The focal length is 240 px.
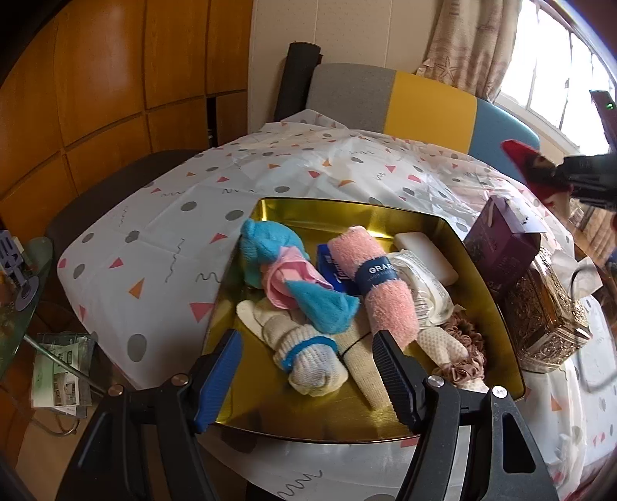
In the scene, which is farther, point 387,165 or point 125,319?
point 387,165

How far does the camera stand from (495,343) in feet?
0.598

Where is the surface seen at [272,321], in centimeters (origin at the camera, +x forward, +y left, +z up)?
(19.6, 2.9, -4.4)

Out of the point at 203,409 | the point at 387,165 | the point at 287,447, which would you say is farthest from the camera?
the point at 387,165

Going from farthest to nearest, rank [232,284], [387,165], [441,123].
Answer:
1. [441,123]
2. [387,165]
3. [232,284]

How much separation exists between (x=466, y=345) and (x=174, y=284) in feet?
1.091

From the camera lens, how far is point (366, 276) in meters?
0.200

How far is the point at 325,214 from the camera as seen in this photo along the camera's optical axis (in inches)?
12.81

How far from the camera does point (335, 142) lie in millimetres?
556

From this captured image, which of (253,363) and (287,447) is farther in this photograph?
(253,363)

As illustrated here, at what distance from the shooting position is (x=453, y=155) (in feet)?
2.423

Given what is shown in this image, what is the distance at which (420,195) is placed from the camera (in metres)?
0.473

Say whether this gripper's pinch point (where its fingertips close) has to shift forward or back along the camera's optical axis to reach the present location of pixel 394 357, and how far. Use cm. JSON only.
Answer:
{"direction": "back", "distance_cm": 4.2}

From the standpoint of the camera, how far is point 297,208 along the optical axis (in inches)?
12.61

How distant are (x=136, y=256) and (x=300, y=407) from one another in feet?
0.992

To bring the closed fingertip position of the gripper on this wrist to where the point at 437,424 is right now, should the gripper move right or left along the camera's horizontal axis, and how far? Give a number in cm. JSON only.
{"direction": "right", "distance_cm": 3.9}

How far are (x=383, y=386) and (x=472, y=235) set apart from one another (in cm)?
26.6

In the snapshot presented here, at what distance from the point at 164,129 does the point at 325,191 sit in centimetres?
87.9

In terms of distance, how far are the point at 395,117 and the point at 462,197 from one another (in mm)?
477

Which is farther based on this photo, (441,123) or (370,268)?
(441,123)

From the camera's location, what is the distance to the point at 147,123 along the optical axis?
66.4cm

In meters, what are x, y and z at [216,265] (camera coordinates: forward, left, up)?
(0.281, 0.112, 0.005)

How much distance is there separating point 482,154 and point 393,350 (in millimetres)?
1073

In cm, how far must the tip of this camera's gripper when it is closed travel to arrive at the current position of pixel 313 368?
3.7

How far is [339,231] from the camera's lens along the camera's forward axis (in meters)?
0.340

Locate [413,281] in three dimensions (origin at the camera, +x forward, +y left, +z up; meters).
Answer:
(0.223, -0.108, -0.012)

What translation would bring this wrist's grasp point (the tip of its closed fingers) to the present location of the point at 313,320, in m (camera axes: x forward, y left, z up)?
(0.040, -0.006, -0.003)
